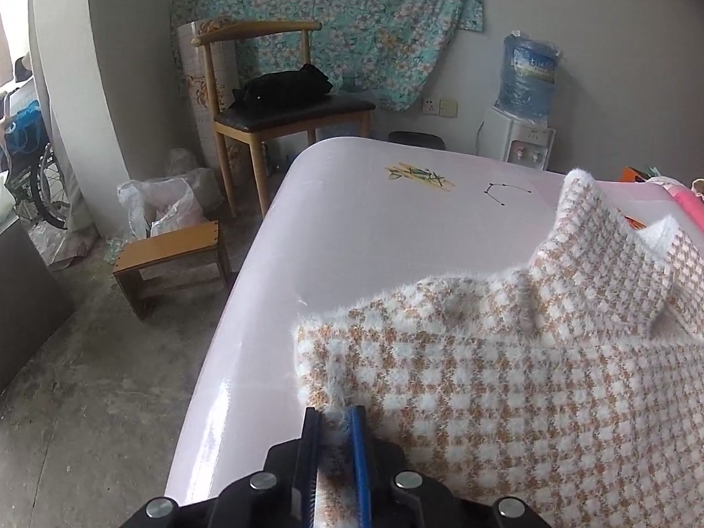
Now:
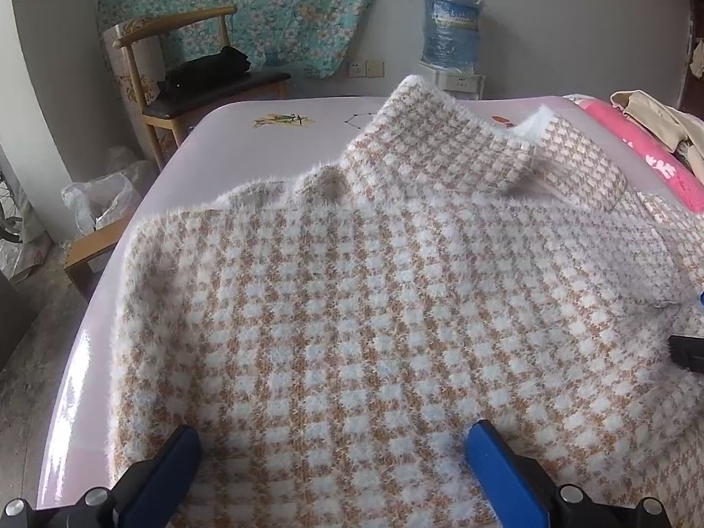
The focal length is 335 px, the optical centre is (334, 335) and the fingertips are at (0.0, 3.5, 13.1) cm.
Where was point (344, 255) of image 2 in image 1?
[560, 408]
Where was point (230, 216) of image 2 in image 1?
[448, 346]
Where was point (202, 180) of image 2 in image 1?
[342, 234]
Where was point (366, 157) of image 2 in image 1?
[558, 272]
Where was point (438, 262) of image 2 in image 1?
[628, 419]
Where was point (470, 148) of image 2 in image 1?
[631, 271]
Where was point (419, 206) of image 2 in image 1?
[611, 350]
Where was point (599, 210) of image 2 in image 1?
out of view
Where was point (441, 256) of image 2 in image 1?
[630, 412]
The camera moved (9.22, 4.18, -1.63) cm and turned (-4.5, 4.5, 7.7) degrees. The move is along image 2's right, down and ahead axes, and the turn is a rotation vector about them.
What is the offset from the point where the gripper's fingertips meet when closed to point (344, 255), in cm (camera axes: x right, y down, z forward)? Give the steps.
In image 1: (560, 408)
Lens distortion: too large to triangulate
Estimated depth ≈ 14.7 cm
Right of the camera = (x − centre x) × depth ÷ focal length = (344 − 334) × 14.7 ÷ 335 = 0.4 cm
Down from the camera = (y − centre y) × depth ÷ focal length = (255 − 335) × 14.7 ÷ 335 = -3.5 cm
Offset = (right, down, depth) − fingertips = (0.4, -3.5, 14.7) − (0.0, 3.5, 13.1) = (0.4, -7.0, 1.6) cm
Between the fingers? no
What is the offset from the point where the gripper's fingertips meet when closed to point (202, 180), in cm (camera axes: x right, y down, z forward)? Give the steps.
In image 1: (342, 234)
Lens distortion: too large to triangulate
Estimated depth ≈ 23.9 cm
Right of the camera ≈ -10.9 cm
Down from the camera ≈ -12.8 cm
Offset = (right, down, depth) − fingertips = (-10.9, -12.8, 23.9) − (0.0, 3.5, 13.1) = (-10.9, -16.3, 10.8) cm
Between the fingers? no
